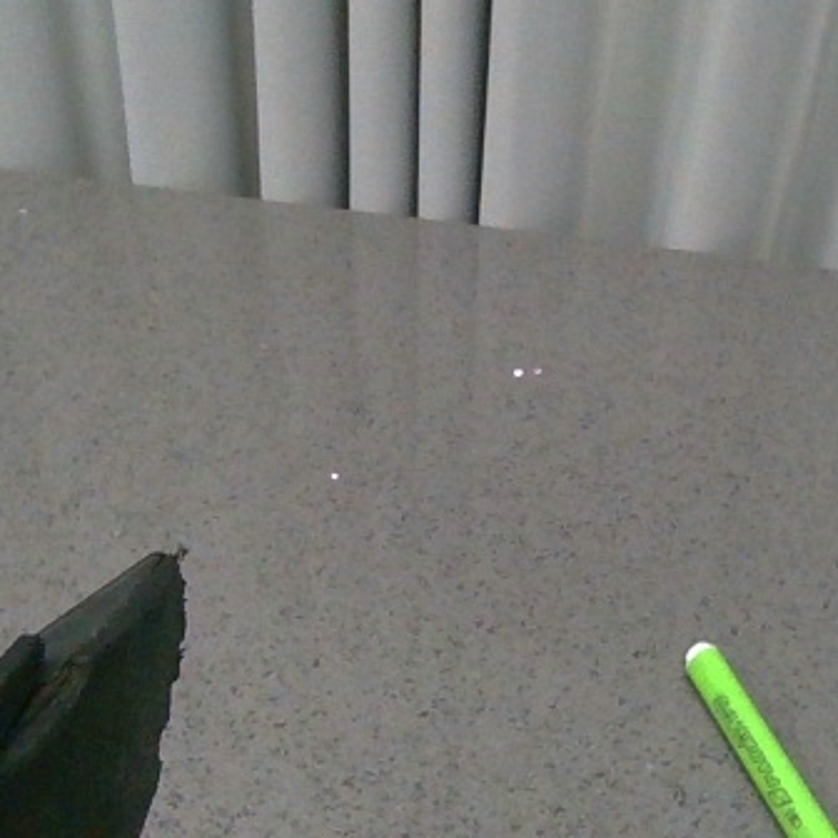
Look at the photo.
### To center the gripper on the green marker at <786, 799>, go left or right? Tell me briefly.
For alignment with the green marker at <786, 799>, the direction of travel is right.

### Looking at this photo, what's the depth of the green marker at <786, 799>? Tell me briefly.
Seen from the camera, the green marker at <786, 799> lies at a depth of 33.0 cm.

